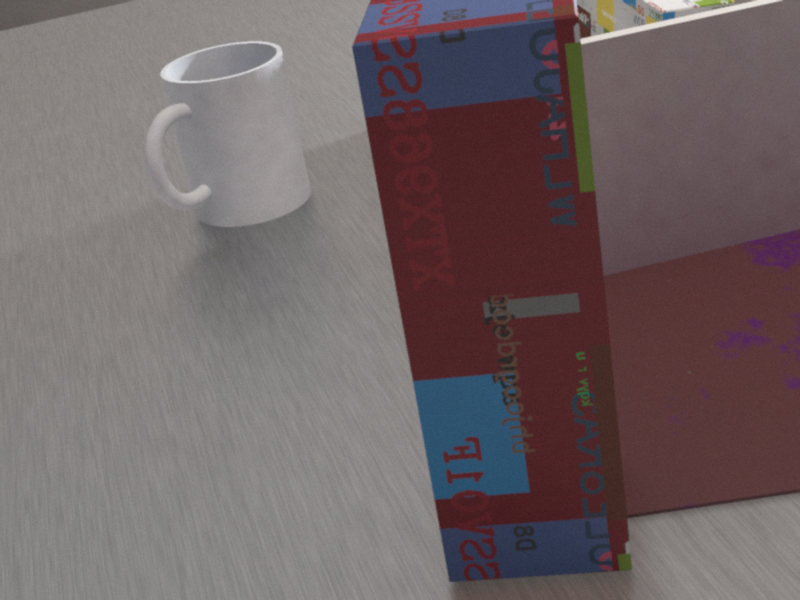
Quick one: depth of the box located at (x=499, y=278)? (Unit: m) Just the number. 0.40
Quick one: depth of the mug located at (x=231, y=135)? (Unit: m) Just the number. 0.75
Quick one: depth of the point at (x=85, y=255)? (Unit: m) Just the number. 0.78
Quick one: depth of the point at (x=793, y=118)? (Unit: m) Just the number. 0.63
Quick one: depth of the point at (x=6, y=577)? (Unit: m) Just the number. 0.51
Quick one: depth of the point at (x=703, y=237)? (Unit: m) Just the number. 0.65
Which sits closer to the camera, the point at (x=30, y=306) or the point at (x=425, y=141), in this frame? point at (x=425, y=141)
